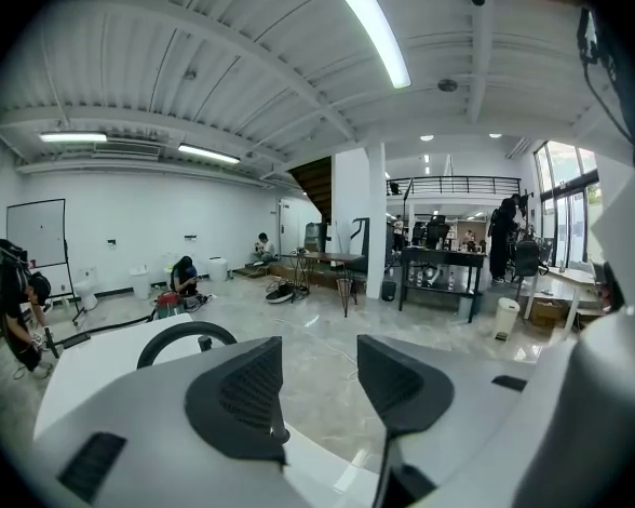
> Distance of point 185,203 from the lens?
327.1 centimeters, roughly.
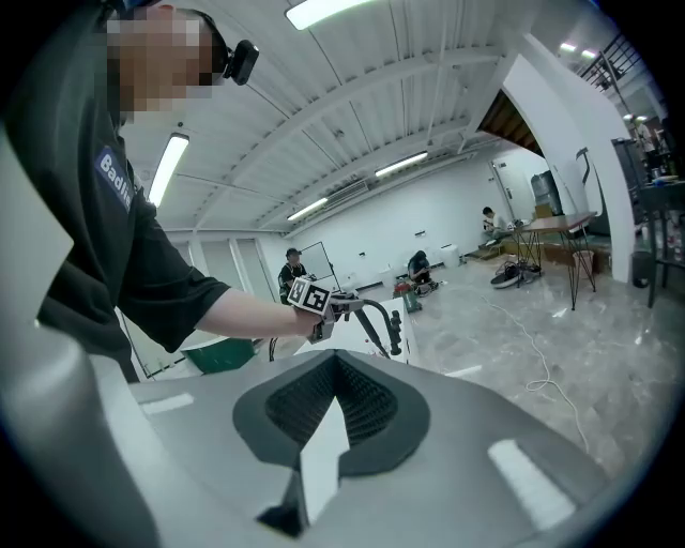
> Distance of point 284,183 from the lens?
302.7 centimeters, roughly.
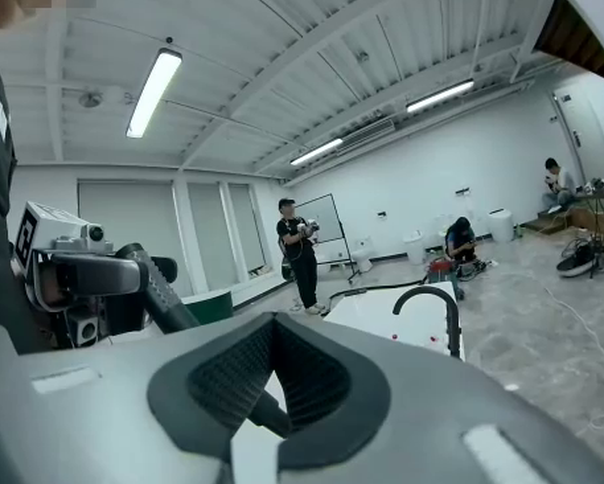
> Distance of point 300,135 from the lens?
360.1 centimeters, roughly.
